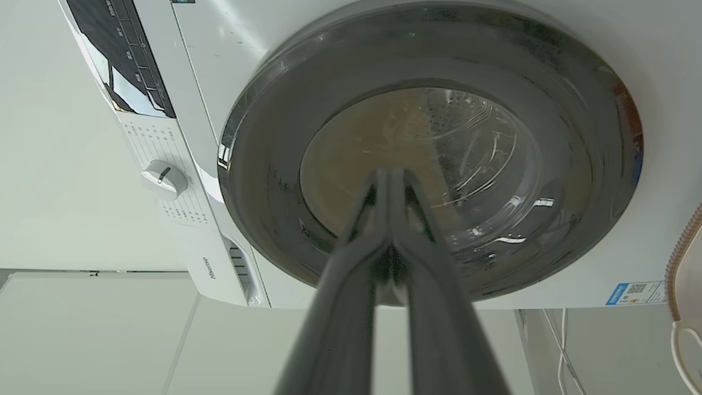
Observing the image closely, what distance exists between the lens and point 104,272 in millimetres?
1387

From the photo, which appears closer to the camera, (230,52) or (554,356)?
(230,52)

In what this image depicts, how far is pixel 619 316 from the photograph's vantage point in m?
0.93

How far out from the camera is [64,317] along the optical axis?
1.27 m

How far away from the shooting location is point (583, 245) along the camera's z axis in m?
0.54

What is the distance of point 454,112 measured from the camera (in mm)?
488

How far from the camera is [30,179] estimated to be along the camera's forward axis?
3.869 feet

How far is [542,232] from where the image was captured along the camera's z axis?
549 mm

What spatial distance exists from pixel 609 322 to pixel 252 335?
0.94 m

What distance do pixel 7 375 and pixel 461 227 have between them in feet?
4.27

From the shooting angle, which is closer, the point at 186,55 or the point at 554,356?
the point at 186,55

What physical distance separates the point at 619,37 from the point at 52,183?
136.2 cm

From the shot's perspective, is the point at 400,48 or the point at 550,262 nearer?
the point at 400,48

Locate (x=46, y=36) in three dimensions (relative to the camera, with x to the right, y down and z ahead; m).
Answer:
(-0.645, -0.342, 0.880)

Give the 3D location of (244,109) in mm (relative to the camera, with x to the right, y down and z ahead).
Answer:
(-104, -87, 409)

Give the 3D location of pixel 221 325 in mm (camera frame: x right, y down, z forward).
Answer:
(-361, 353, 1223)

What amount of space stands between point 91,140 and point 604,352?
55.01 inches

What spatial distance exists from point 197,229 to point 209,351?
67.3cm

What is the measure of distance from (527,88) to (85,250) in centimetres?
143.7

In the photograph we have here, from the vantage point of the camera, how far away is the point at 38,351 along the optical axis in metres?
1.22

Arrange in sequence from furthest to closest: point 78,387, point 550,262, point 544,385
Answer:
point 544,385 → point 78,387 → point 550,262

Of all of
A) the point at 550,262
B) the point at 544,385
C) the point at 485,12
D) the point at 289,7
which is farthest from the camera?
the point at 544,385

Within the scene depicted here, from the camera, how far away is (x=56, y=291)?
1.33 metres
